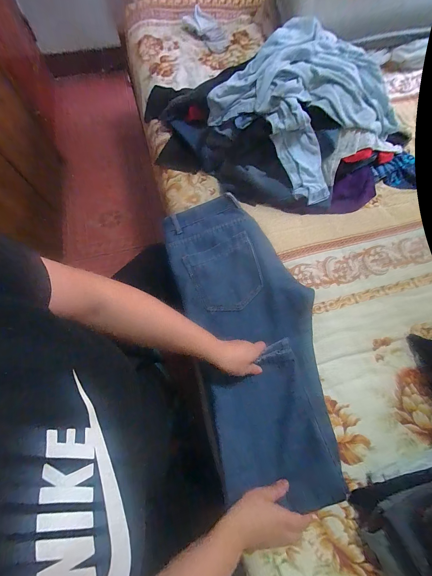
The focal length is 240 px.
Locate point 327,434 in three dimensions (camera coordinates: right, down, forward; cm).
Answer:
(20.4, 26.8, 43.8)

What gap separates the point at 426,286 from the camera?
550 mm

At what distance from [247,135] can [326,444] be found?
66.4 centimetres

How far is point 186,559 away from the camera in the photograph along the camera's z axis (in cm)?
29.3

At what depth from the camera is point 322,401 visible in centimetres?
46.1

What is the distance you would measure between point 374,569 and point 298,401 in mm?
241

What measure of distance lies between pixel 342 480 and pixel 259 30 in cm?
146.1

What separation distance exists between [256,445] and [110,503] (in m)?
0.312

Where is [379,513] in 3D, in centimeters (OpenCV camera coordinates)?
(24.6, 34.0, 36.1)

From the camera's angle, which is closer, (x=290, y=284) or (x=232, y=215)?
(x=290, y=284)

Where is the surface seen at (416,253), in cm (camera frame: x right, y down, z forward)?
(48.8, -8.4, 58.3)

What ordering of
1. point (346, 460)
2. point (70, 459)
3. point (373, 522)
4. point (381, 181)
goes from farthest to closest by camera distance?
1. point (381, 181)
2. point (346, 460)
3. point (373, 522)
4. point (70, 459)

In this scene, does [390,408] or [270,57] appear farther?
[270,57]

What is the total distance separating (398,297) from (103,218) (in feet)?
4.264

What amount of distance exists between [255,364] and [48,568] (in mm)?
356

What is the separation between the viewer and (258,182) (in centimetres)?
61.4

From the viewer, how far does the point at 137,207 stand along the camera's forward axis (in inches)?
51.07

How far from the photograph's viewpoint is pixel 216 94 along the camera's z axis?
0.556 meters

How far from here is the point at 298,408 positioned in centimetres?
44.8

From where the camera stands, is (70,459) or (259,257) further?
(259,257)

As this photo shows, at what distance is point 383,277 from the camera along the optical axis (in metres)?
0.562

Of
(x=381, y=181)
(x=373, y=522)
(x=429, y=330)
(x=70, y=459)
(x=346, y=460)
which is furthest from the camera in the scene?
(x=381, y=181)

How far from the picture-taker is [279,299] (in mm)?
506
